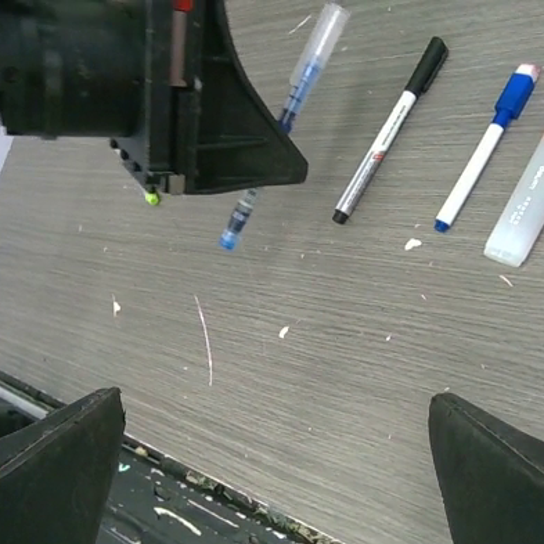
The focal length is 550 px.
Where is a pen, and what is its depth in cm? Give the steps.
Position in the image: (432, 61)
Opposite edges: (339, 222), (442, 42)
Size in pixels = √((442 − 339)² + (222 − 42)²) = 207 px
Physical size ≈ 13.8 cm
Depth = focal length × physical size ÷ size in pixels = 550 × 13.8 ÷ 207 = 36.7 cm
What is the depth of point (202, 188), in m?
0.273
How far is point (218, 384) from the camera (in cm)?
41.0
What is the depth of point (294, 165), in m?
0.304
